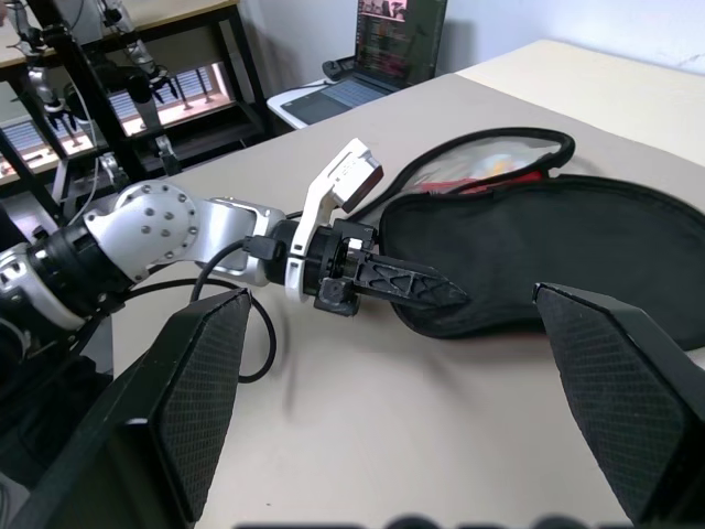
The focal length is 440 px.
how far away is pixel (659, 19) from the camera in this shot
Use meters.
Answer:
approximately 0.620 m
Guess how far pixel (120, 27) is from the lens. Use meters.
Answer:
approximately 1.315 m
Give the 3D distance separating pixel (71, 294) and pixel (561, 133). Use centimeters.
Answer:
approximately 47.5 cm
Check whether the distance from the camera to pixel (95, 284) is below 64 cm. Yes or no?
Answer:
yes
